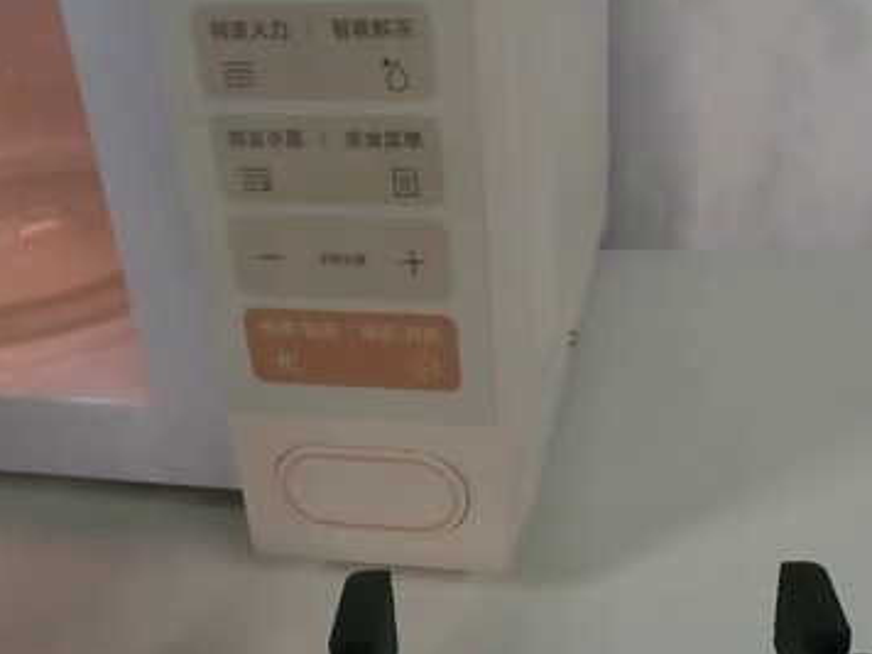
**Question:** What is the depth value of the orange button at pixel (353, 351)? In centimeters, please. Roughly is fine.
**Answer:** 26

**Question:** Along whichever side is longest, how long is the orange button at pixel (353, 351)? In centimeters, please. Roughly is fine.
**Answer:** 6

